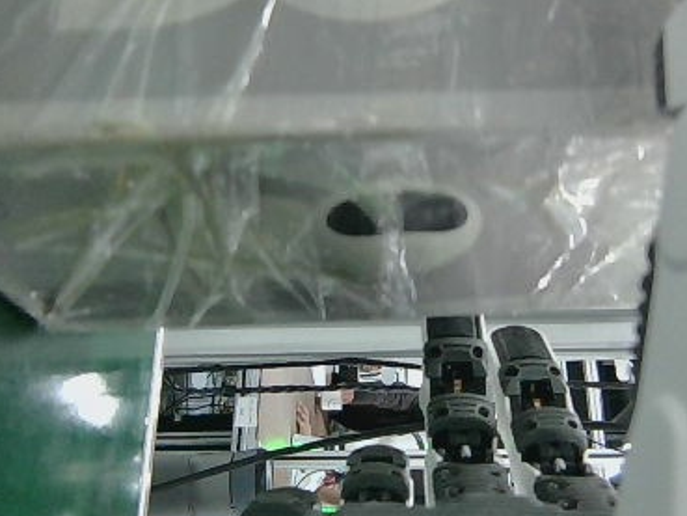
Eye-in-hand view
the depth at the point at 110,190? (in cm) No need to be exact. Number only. 12
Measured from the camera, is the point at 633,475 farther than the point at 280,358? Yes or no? No
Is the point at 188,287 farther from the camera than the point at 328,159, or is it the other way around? point at 188,287
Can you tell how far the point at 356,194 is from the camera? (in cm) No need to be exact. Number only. 12
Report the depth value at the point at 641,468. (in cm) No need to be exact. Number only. 7
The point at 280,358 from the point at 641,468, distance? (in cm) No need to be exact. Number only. 41
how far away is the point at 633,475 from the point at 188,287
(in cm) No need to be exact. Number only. 10
